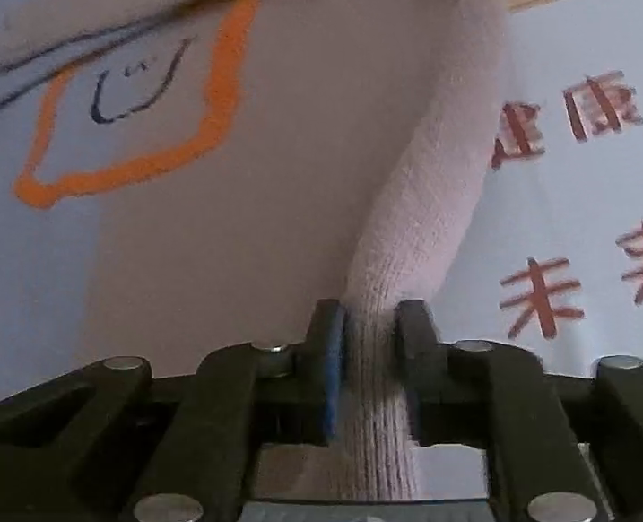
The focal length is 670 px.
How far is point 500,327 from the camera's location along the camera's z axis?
18.5 cm

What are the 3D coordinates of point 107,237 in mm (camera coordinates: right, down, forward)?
(-88, -8, 266)

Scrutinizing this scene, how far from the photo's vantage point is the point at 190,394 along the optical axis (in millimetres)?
85

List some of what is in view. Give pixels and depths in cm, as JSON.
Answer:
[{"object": "sweater", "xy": [207, 205], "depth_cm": 24.9}]

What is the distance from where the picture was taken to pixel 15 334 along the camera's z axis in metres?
0.24

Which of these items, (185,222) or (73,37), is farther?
(73,37)

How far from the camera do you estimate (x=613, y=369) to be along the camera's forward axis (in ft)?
0.28

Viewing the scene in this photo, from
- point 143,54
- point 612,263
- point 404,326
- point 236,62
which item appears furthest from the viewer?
point 143,54

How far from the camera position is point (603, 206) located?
18.8 cm

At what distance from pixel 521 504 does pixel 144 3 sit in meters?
0.34

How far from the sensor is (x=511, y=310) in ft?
0.61

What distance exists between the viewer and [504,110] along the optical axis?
0.728ft

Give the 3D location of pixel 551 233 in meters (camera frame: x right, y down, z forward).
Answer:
(0.068, -0.007, 0.192)

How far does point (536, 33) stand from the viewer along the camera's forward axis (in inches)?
9.18

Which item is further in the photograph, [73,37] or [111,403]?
[73,37]

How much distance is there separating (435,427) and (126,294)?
0.546 ft

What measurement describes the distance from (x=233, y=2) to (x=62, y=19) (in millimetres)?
128

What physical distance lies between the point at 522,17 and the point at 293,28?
102 mm
